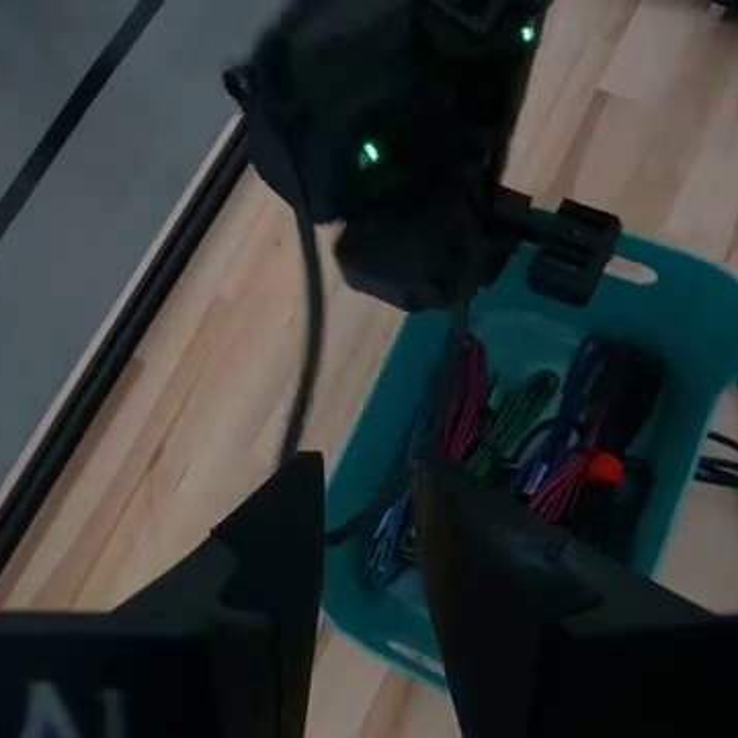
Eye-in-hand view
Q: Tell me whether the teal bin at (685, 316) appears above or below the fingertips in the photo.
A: above
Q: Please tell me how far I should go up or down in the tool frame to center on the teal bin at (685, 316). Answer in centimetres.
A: 4.7 centimetres down
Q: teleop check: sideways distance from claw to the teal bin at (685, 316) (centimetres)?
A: 20.9 centimetres to the right
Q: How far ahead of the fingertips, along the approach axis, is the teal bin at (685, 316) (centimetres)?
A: 28.8 centimetres
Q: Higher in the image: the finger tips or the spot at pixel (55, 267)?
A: the spot at pixel (55, 267)
